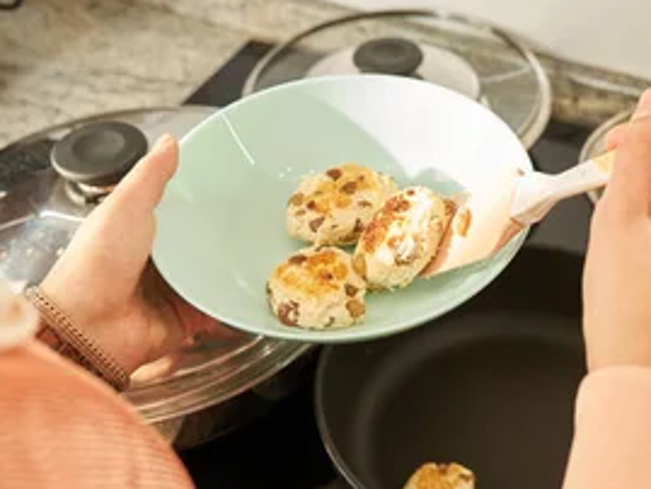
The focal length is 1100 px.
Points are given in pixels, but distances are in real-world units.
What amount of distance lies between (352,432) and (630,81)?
44 centimetres

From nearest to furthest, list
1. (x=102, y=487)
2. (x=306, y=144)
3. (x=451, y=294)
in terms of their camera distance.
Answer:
(x=102, y=487), (x=451, y=294), (x=306, y=144)

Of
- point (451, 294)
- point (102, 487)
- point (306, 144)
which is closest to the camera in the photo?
point (102, 487)

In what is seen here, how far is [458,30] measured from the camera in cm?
107

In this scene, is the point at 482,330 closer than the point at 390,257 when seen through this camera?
No

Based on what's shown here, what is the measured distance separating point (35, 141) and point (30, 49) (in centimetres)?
31

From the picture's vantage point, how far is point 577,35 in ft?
3.40

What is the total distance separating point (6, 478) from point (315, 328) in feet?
1.42

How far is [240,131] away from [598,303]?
424 mm

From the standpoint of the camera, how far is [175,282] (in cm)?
77

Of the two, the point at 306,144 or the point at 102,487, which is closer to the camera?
the point at 102,487

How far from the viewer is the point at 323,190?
85cm

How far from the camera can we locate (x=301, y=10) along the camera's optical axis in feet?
3.83

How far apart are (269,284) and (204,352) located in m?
0.07

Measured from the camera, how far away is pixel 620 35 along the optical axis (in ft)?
3.32

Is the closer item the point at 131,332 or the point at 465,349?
the point at 131,332

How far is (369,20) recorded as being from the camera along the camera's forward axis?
3.62 ft

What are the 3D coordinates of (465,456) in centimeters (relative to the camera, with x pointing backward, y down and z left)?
(-83, 16, -11)

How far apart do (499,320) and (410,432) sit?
142mm

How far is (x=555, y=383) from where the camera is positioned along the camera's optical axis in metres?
0.88

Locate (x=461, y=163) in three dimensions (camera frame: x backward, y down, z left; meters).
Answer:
(-0.85, -0.06, -0.11)

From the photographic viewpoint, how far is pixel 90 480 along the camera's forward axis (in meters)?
0.35

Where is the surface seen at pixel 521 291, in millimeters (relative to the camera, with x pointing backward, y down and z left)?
(-943, 41, -170)
